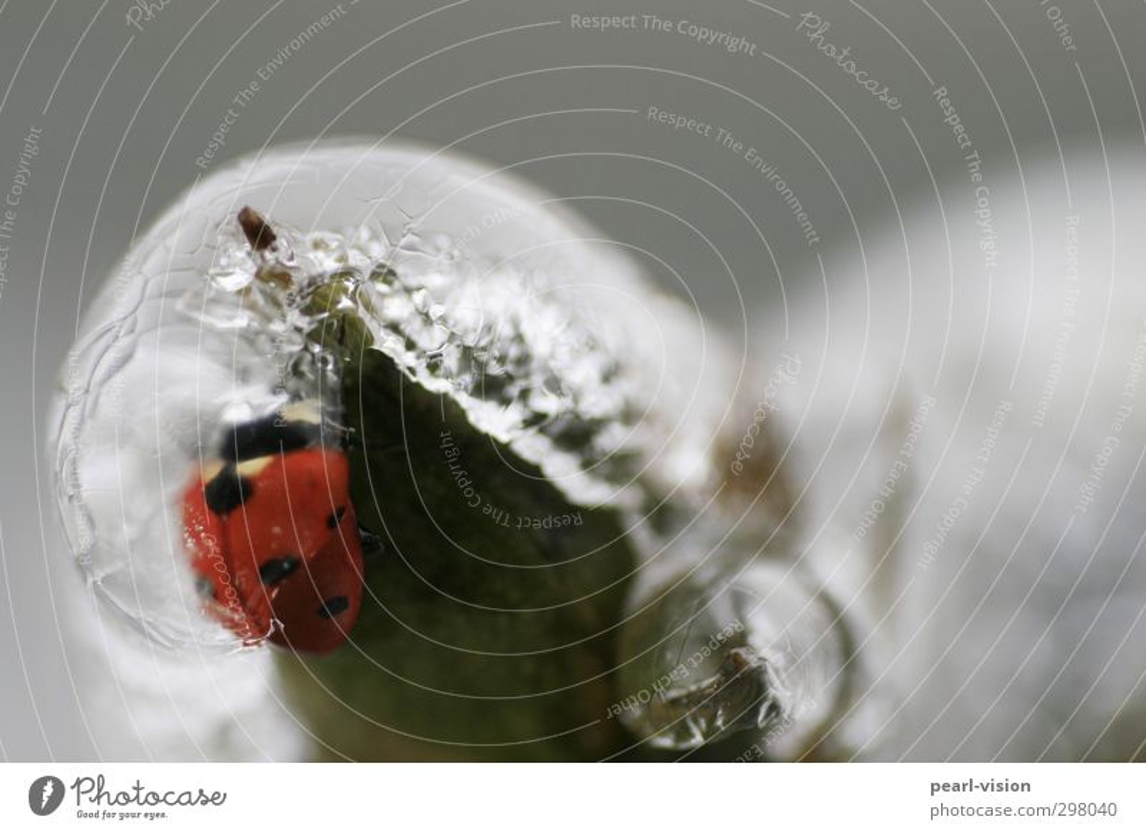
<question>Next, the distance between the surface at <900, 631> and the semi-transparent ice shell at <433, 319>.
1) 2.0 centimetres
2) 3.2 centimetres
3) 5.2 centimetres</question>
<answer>1) 2.0 centimetres</answer>
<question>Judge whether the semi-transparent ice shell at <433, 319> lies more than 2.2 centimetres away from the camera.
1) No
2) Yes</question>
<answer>2) Yes</answer>
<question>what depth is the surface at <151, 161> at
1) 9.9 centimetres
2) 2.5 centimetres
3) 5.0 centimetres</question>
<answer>3) 5.0 centimetres</answer>
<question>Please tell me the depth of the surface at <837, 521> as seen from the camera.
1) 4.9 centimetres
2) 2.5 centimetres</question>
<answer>1) 4.9 centimetres</answer>
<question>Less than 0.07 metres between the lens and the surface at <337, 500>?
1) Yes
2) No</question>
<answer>1) Yes</answer>
